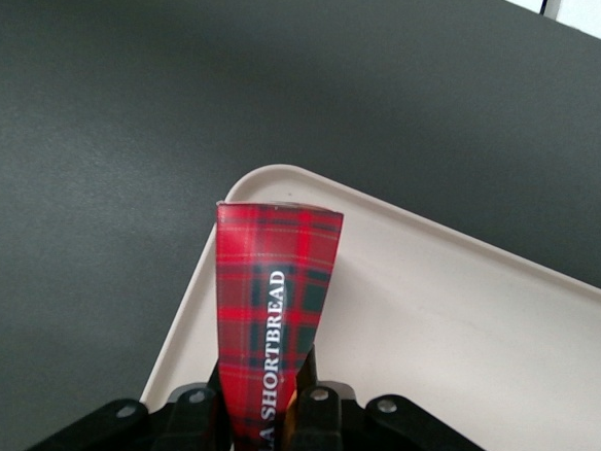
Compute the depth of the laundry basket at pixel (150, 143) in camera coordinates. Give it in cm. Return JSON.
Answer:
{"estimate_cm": null}
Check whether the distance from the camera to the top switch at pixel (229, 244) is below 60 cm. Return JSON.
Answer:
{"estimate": null}
